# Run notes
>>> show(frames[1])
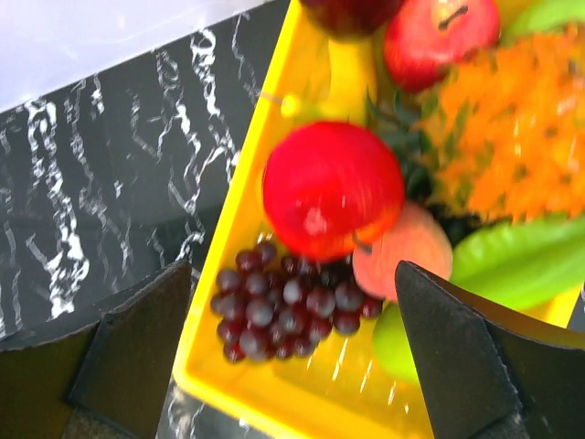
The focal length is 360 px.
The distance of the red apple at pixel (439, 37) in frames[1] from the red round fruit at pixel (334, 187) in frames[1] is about 14.6 cm.
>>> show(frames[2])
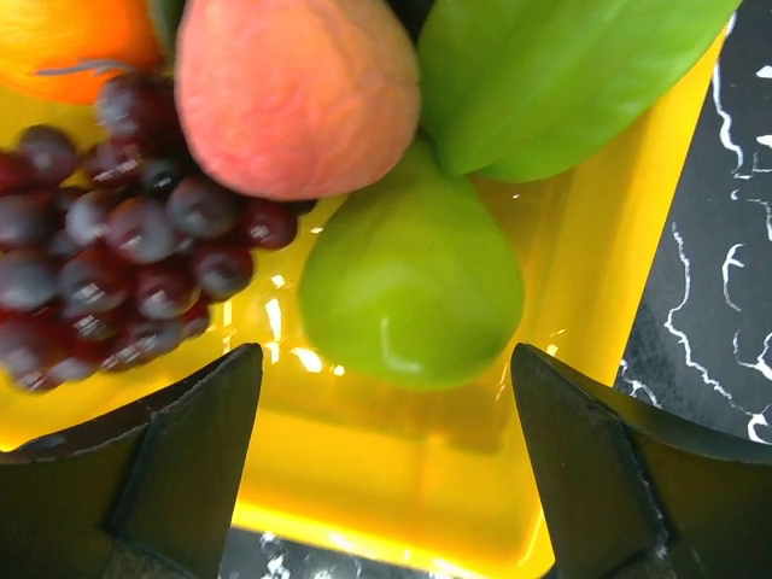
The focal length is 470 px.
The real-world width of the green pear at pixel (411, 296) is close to 6.7 cm.
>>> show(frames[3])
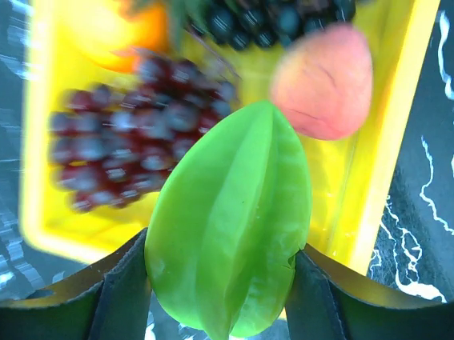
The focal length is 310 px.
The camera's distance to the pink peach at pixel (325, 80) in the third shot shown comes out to 17.5 cm.
